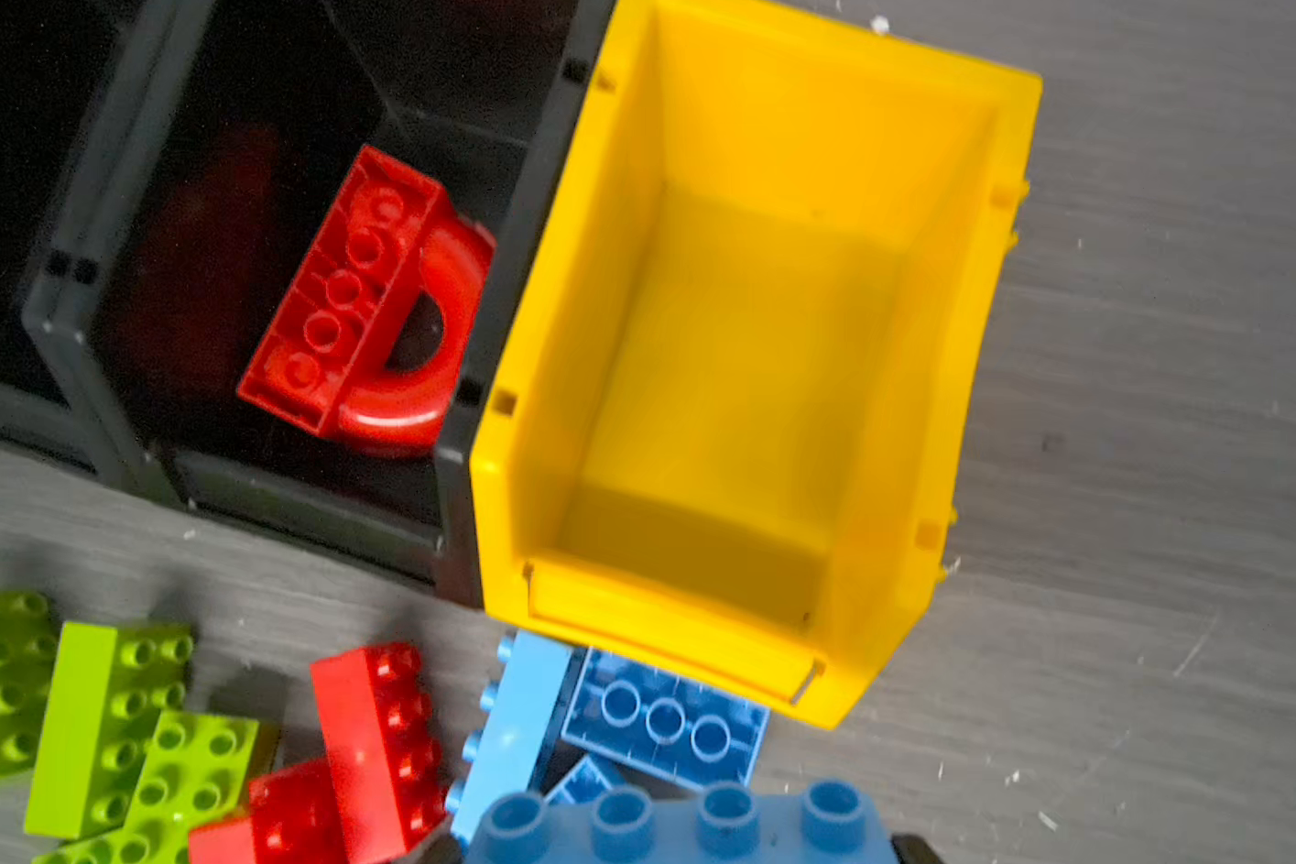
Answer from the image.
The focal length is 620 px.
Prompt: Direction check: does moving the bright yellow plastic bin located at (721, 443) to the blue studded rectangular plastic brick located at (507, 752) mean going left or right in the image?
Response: left

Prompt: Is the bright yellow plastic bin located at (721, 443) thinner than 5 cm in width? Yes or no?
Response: no

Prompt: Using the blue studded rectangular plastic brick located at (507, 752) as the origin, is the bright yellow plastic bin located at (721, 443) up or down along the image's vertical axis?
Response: up

